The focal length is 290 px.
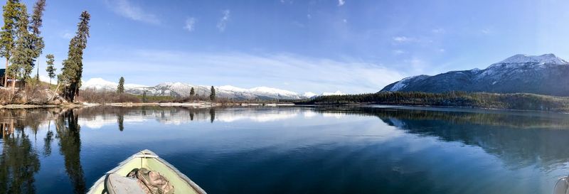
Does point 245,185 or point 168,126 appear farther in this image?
point 168,126

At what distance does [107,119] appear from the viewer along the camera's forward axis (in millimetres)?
45938

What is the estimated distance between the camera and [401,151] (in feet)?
76.9

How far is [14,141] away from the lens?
22484 mm

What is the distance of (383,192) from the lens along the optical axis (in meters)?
12.9

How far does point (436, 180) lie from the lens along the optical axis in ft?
50.4

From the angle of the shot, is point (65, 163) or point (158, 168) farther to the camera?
point (65, 163)

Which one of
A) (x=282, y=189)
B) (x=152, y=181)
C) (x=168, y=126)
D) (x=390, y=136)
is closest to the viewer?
(x=152, y=181)

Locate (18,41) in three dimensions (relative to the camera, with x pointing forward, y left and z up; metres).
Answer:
(61.94, 56.11, 11.69)

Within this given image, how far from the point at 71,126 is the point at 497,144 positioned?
1774 inches

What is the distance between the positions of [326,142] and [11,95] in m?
70.8

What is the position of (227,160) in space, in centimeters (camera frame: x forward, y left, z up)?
(1853, 356, -399)

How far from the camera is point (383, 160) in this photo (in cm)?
1959

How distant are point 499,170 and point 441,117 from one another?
5377 centimetres

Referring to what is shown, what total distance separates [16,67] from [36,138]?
5218 centimetres

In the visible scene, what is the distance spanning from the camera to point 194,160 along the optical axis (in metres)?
18.2

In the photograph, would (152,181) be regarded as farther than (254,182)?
No

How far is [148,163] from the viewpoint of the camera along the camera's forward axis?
13.2 meters

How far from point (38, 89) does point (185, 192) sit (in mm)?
86888

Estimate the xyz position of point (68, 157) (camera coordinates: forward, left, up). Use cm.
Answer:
(1809, 1328, -372)

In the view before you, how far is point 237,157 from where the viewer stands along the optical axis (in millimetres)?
19484

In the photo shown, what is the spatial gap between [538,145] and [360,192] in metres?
25.8

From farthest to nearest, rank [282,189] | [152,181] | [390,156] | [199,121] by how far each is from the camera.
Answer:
[199,121] → [390,156] → [282,189] → [152,181]
